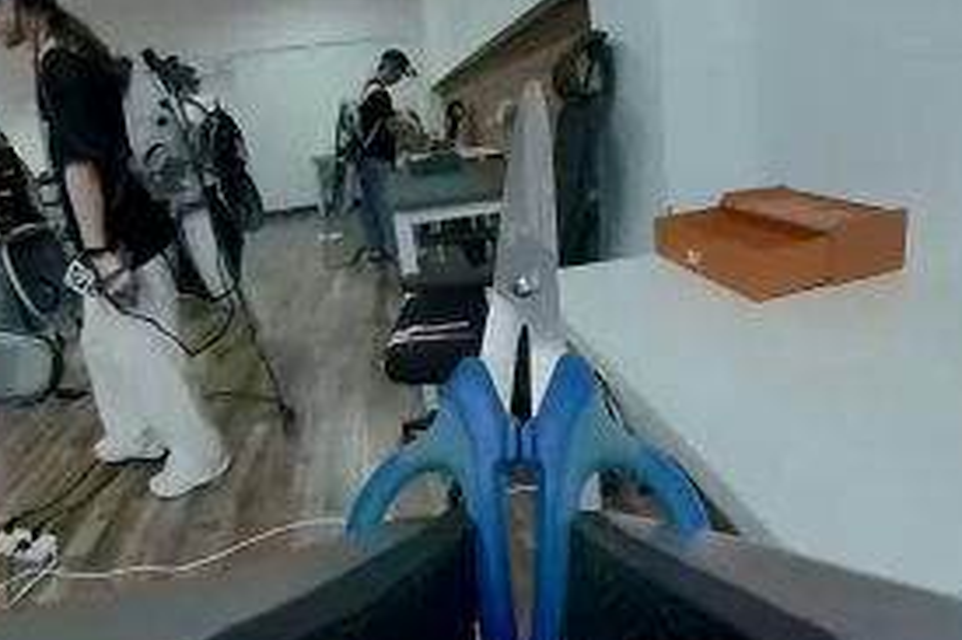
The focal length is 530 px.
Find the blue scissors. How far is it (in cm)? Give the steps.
Position in the image: (491, 428)
Edges: (440, 395), (699, 501)
Apparent span = sqrt((699 - 440)**2 + (501 - 395)**2) = 280 px
True span ~ 5.1 cm
Distance from the camera = focal length * true span / apparent span = 530 * 5.1 / 280 = 9.7 cm
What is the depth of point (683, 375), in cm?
44.5
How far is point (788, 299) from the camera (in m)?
0.589
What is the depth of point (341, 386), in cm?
211.1
